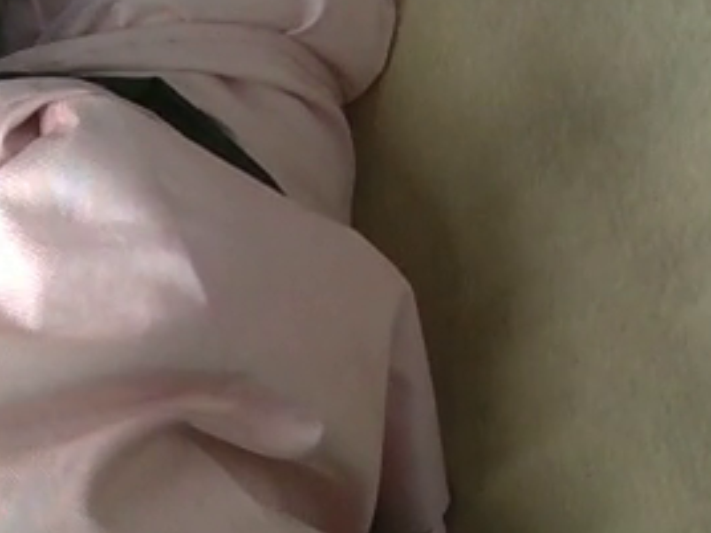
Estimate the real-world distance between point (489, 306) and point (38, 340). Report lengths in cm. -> 5.4
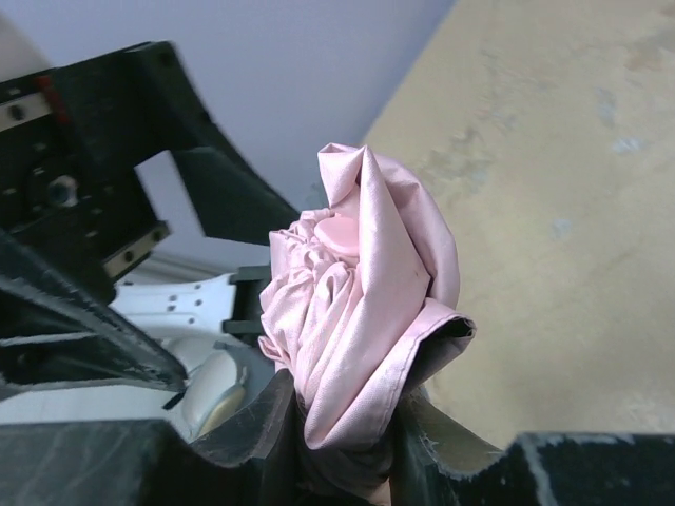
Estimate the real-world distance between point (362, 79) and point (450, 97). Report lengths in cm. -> 15.6
